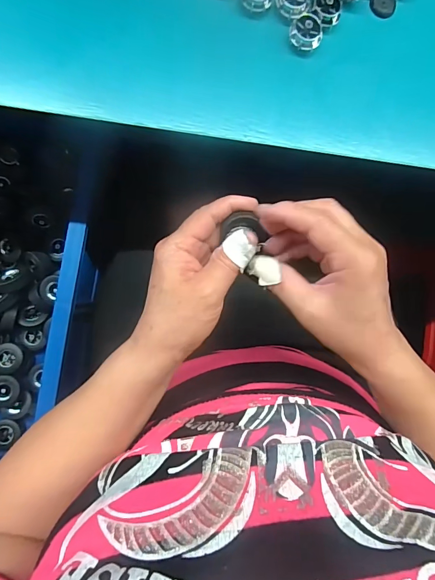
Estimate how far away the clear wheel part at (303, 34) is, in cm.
28.1
